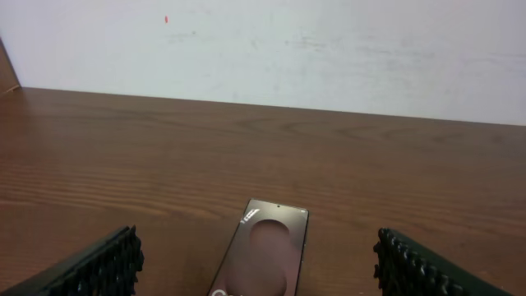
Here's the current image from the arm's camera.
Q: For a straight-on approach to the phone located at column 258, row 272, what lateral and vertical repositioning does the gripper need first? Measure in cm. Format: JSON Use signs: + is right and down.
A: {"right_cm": -0.6, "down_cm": 15.0}
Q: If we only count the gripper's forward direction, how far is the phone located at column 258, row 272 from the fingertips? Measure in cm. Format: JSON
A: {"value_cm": 10.8}
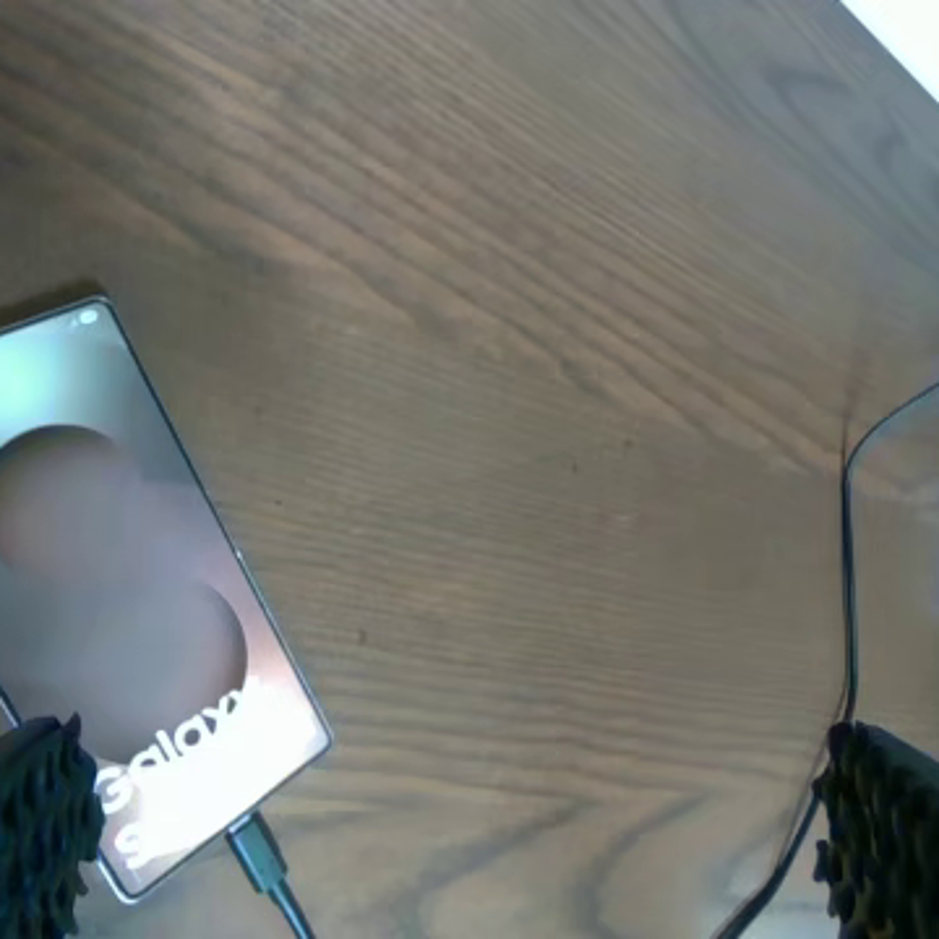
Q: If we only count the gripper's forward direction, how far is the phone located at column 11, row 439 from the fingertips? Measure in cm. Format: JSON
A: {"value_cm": 14.1}
